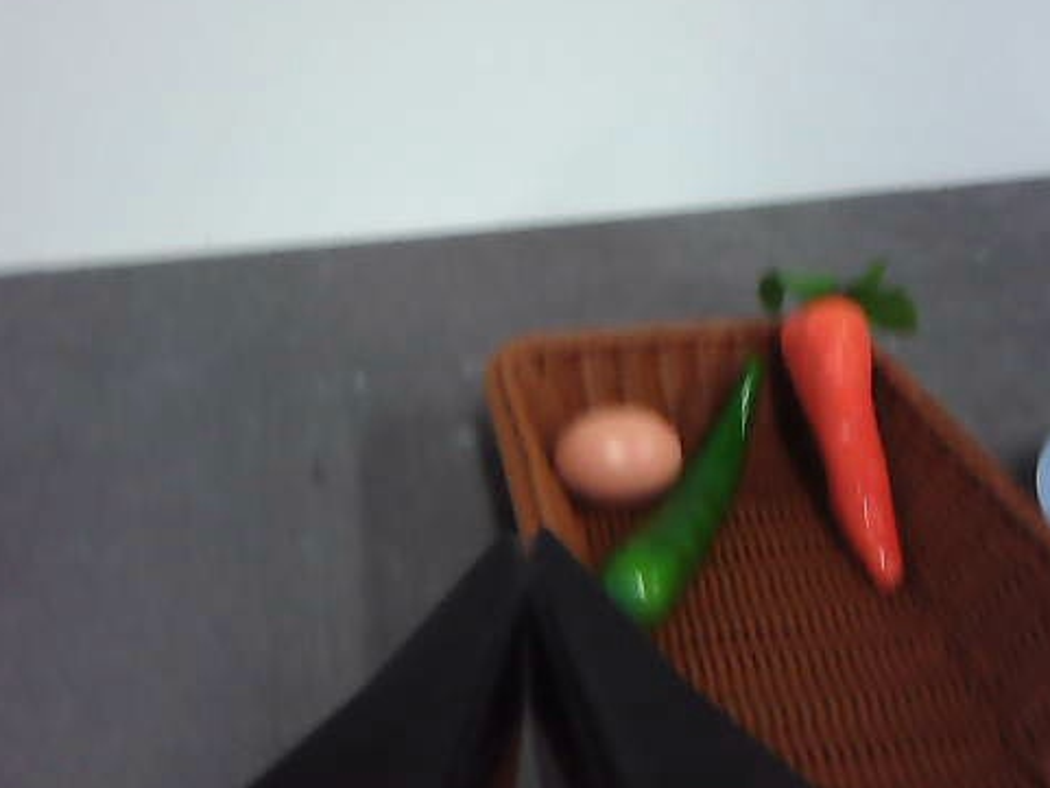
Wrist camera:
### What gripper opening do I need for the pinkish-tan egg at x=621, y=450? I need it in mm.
About 58 mm

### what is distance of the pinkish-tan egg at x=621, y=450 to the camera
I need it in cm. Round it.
About 44 cm

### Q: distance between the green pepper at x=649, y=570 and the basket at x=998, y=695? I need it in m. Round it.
About 0.13 m

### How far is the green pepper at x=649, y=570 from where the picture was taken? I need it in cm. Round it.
About 38 cm

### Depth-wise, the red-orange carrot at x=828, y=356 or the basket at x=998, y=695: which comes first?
The basket

